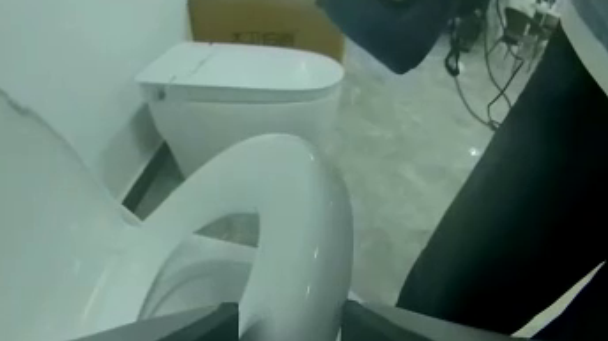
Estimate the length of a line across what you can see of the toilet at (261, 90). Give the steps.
True size: about 67.1 cm
Opposite edges: (152, 117), (343, 71)
Apparent size = sqrt((343 - 152)^2 + (117 - 71)^2) = 196 px
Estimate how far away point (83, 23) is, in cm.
63.4
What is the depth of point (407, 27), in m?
0.151
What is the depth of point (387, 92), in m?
1.757
